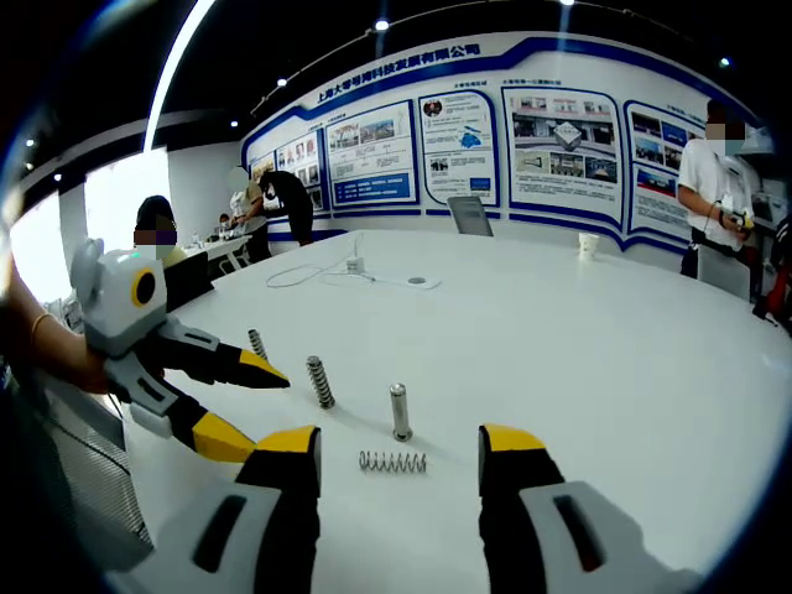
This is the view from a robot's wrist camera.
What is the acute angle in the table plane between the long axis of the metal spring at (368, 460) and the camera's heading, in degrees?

83 degrees

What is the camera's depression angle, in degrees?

23 degrees

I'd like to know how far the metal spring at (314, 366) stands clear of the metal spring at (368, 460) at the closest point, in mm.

66 mm

